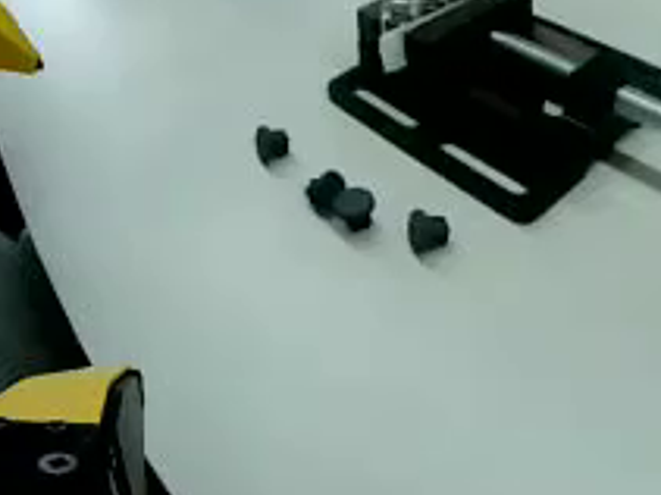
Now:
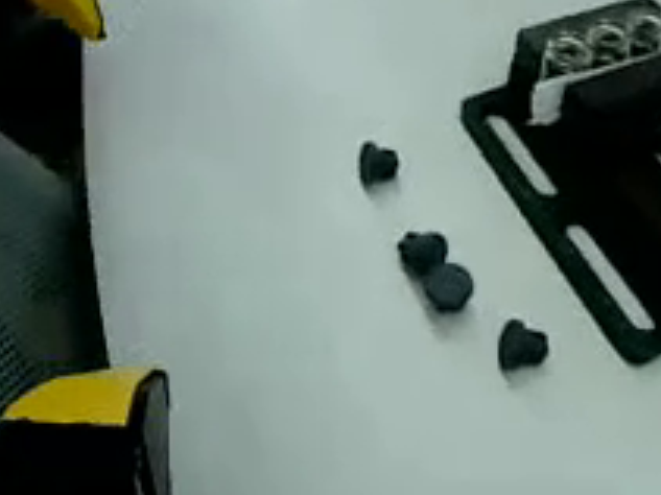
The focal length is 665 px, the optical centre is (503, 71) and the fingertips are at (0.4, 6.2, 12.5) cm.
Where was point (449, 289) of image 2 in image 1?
[355, 204]
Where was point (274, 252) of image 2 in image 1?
[201, 231]
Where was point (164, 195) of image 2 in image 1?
[96, 217]
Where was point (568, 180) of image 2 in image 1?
[428, 112]
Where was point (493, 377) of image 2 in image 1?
[409, 263]
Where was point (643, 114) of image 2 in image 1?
[474, 41]
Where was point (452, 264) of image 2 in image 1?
[352, 189]
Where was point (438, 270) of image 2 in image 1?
[341, 196]
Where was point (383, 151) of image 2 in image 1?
[274, 133]
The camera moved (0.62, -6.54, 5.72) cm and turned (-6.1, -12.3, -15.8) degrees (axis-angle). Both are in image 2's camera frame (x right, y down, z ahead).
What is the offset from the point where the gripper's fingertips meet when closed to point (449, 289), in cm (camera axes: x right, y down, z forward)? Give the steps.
Same point in image 1: (355, 204)
Lens distortion: small
Corrected for the turn = (355, 204) rotated by (6.1, 12.3, 15.8) degrees = (480, 105)
Shift in y = 105 - 289 = -184 px
Pixels from centre = 105 - 71 = 34 px
Depth = (focal length * move down - pixels from centre * move ahead) / shift = (665 * (-6.54) - 34 * 5.72) / (-184) = (-4349.1 - 194.48) / (-184) = -4543.58 / (-184) = 24.7 cm
Right of the camera ≈ -2.1 cm
Down from the camera ≈ 8.4 cm
Offset = (right, down, depth) - fingertips = (-2.1, 8.4, 24.7) - (0.4, 6.2, 12.5) = (-2.5, 2.2, 12.2) cm
Would closing now pinch that exact spot? no
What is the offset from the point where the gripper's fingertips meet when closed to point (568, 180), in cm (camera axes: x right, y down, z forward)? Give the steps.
Same point in image 1: (428, 112)
Lens distortion: small
Corrected for the turn = (428, 112) rotated by (6.1, 12.3, 15.8) degrees = (571, 39)
Shift in y = 39 - 180 = -141 px
Pixels from centre = 39 - 71 = -32 px
Depth = (focal length * move down - pixels from centre * move ahead) / shift = (665 * (-6.54) - (-32) * 5.72) / (-141) = (-4349.1 - (-183.04)) / (-141) = -4166.06 / (-141) = 29.5 cm
Right of the camera = (x - centre x) * depth / focal length = (568 - 503) * 29.5 / 665 = 2.9 cm
Down from the camera = (y - centre y) * depth / focal length = (180 - 71) * 29.5 / 665 = 4.8 cm
Offset = (right, down, depth) - fingertips = (2.9, 4.8, 29.5) - (0.4, 6.2, 12.5) = (2.5, -1.4, 17.0) cm
Would closing now pinch that exact spot? no
